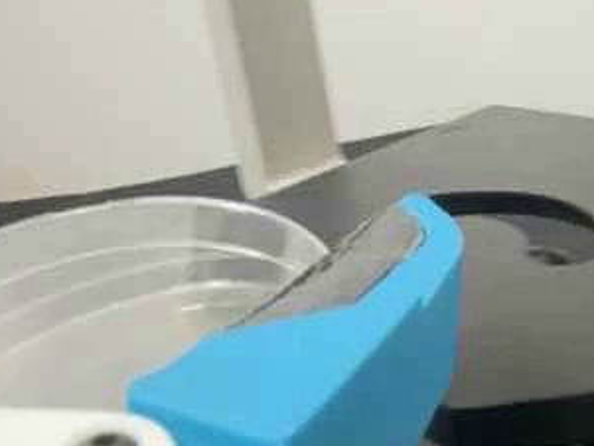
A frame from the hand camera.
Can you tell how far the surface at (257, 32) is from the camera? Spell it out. thirty-four centimetres
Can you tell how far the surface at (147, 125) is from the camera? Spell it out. ninety-four centimetres
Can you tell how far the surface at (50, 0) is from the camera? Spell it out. ninety centimetres
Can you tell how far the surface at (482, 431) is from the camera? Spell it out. eighteen centimetres
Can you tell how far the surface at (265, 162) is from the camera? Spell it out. thirty-five centimetres
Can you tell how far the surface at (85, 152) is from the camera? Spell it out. ninety-five centimetres
